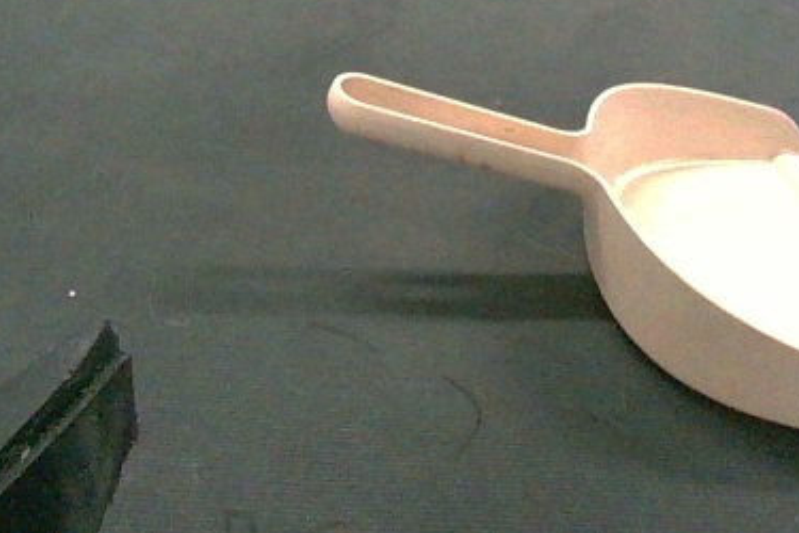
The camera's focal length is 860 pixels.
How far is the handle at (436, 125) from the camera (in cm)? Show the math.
Real size ≈ 12.0 cm
Edge pixels: (328, 95), (584, 167)
Size in pixels = √((584 − 328)² + (167 − 95)²) = 266 px
Distance from the camera = focal length × real size ÷ size in pixels = 860 × 12.0 ÷ 266 = 38.8 cm
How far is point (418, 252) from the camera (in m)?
0.450
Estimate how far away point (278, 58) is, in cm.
65.0
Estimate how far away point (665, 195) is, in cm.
49.5
